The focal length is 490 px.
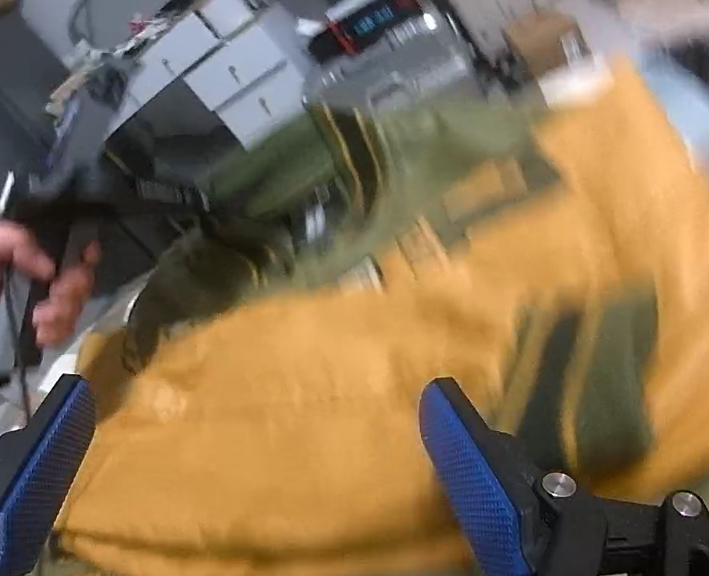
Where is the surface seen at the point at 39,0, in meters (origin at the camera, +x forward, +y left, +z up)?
(1.553, 1.323, 1.252)

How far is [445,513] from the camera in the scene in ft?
0.51

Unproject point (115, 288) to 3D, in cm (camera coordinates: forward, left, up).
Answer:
(203.4, 106.1, -1.7)

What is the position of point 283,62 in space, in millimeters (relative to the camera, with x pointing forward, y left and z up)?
(1391, 201, 686)

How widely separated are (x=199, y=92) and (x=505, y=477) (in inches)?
63.07

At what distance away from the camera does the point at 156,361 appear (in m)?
0.34

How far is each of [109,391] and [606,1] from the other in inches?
67.52

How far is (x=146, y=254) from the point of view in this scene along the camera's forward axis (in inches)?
74.61

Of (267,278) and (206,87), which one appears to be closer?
(267,278)

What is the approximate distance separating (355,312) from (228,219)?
0.15m

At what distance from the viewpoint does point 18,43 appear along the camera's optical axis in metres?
1.54

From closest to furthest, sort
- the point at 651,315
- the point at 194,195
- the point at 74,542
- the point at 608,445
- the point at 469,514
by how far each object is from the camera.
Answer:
the point at 469,514 < the point at 608,445 < the point at 651,315 < the point at 74,542 < the point at 194,195

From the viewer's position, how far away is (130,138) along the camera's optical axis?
1.81 m

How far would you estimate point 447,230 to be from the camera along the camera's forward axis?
10.23 inches

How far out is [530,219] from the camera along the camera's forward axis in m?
0.23

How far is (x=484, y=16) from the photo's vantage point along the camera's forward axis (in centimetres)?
120.7

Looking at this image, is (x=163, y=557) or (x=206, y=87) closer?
(x=163, y=557)

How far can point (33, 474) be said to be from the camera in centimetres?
7.1

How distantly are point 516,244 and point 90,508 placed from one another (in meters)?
0.27

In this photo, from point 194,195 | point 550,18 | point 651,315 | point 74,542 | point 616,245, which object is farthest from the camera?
point 550,18

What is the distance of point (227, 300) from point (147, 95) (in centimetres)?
138.2

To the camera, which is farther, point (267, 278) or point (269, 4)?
point (269, 4)

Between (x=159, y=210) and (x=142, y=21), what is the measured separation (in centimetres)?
161.9
